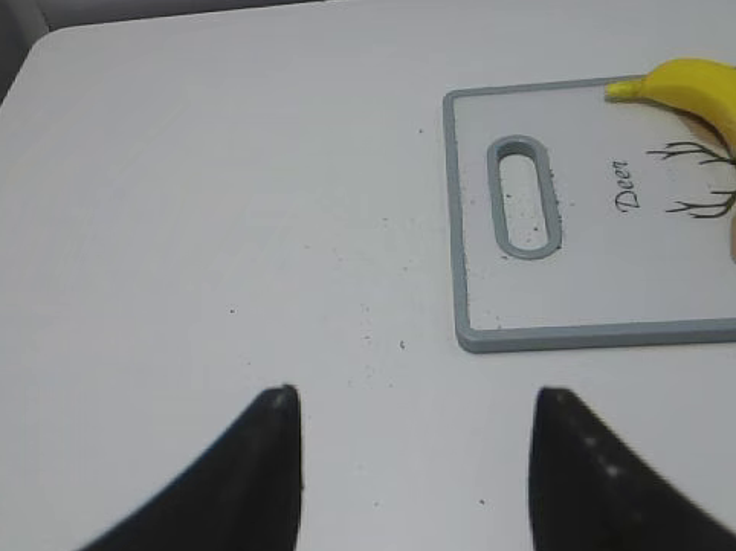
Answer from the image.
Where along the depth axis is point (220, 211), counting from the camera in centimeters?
50.1cm
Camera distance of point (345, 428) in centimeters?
38.6cm
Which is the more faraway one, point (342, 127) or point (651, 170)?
point (342, 127)
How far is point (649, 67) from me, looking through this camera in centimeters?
54.2cm
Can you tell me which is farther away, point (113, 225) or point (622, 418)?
point (113, 225)
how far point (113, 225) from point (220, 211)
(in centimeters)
7.1cm
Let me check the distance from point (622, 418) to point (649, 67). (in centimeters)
29.4cm
